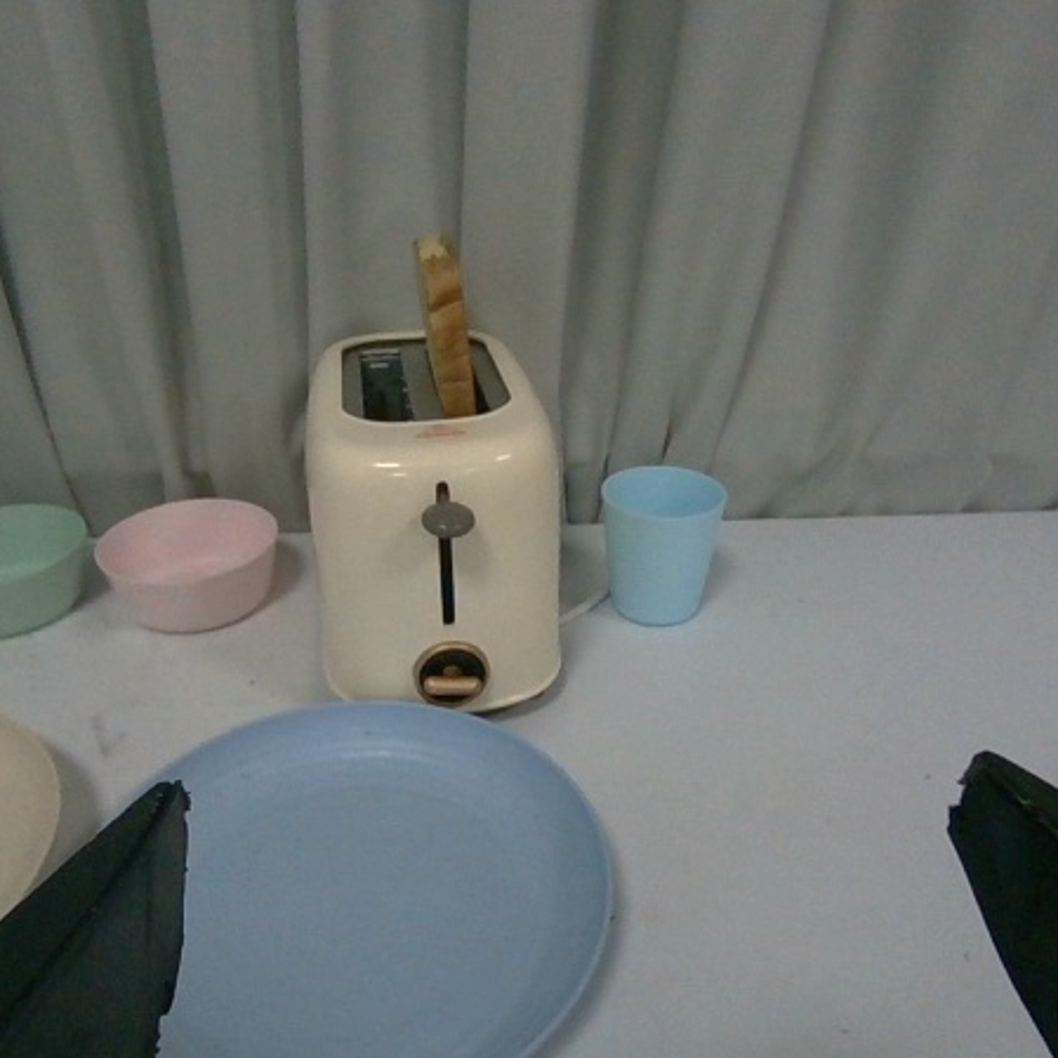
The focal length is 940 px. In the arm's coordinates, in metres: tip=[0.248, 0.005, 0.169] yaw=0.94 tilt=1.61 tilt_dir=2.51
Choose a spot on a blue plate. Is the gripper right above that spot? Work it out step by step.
Blue plate: pixel (375, 906)
Spot straight below the gripper: below the picture
Offset right in the picture ≈ -0.050 m
Offset up in the picture ≈ 0.215 m
Picture right, in the arm's axes = (cos(yaw), sin(yaw)) = (cos(0.94), sin(0.94)) = (0.590, 0.808)
Picture up, in the arm's axes = (-sin(yaw), cos(yaw)) = (-0.808, 0.590)
Move = offset right × picture right + offset up × picture up = -0.050 × (0.590, 0.808) + 0.215 × (-0.808, 0.590) = (-0.203, 0.086) m
Goal = tip + move = (0.248, 0.005) + (-0.203, 0.086) = (0.045, 0.091) m
Length of the move = √((-0.203)² + 0.086²) = 0.220 m
Lined up (within 0.02 m)? 0.220 ≥ 0.02, so no
